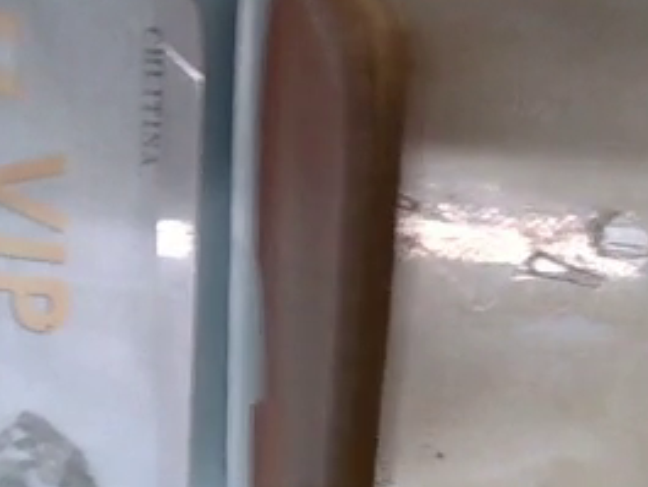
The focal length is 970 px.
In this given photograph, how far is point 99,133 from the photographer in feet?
0.409

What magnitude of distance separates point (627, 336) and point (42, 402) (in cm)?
8.6

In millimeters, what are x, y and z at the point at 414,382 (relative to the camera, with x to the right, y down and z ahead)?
(14, 21, 151)

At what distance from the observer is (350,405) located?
7.4cm

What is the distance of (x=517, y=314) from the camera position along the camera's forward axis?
14.4cm

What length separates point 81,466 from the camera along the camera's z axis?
14.5 centimetres

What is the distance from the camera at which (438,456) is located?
0.515ft

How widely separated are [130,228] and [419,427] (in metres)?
0.057

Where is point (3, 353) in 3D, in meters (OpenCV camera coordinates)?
(-0.045, 0.015, 0.137)

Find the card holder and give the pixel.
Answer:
(333,214)

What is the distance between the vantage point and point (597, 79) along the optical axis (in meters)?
0.127

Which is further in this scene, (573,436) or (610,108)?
(573,436)

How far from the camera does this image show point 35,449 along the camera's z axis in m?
0.144

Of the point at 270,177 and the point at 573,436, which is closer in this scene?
the point at 270,177

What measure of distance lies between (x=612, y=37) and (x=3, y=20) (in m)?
0.078

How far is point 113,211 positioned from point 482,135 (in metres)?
0.051

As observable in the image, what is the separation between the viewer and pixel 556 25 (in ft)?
0.408
